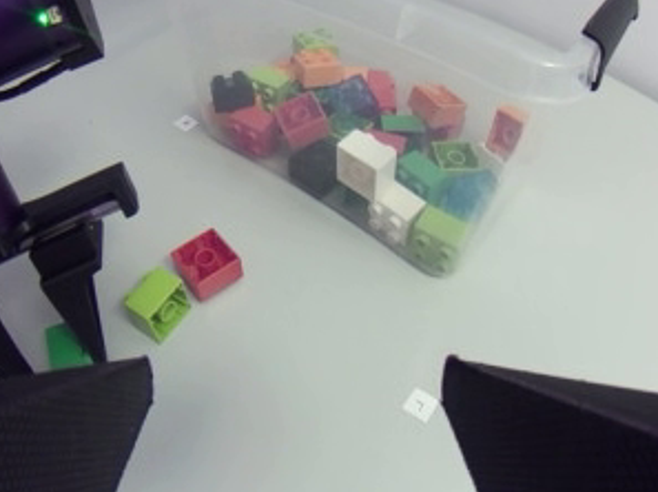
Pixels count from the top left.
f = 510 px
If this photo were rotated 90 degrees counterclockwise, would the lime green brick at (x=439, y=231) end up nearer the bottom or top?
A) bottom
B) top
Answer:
B
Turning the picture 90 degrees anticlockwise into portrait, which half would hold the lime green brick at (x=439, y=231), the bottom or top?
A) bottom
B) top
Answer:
B
